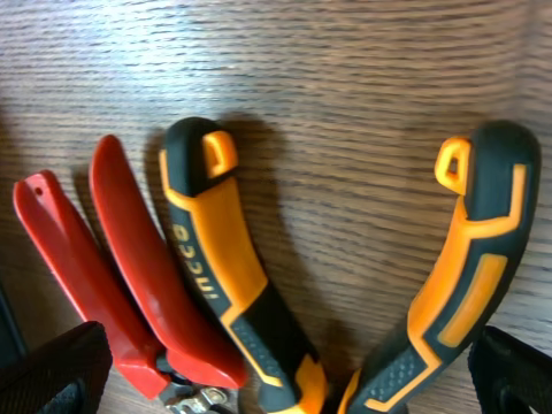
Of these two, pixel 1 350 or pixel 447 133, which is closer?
pixel 447 133

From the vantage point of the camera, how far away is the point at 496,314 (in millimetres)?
99

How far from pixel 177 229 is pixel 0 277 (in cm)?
13.9

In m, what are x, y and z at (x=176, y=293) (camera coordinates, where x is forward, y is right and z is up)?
(0.125, -0.033, -0.029)

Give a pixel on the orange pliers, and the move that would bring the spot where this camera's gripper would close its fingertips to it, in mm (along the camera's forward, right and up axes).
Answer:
(237, 286), offset (6, -14, 13)

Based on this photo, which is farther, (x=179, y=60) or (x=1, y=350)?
(x=1, y=350)

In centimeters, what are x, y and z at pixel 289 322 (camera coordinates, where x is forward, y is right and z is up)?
(11.3, 0.4, -3.5)

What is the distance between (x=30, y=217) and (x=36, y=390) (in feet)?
0.237

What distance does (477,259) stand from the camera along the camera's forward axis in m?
0.076

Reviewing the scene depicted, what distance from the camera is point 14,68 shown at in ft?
0.422

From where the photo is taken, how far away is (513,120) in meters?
0.081

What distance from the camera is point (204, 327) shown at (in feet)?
0.426

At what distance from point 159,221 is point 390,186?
7.9 cm

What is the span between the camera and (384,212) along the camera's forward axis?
10.0cm

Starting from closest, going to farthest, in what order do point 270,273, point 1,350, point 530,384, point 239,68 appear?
point 530,384 < point 239,68 < point 270,273 < point 1,350

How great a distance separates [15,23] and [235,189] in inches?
3.58

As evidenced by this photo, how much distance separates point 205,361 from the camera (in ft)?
0.417

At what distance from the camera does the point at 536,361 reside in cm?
7.0
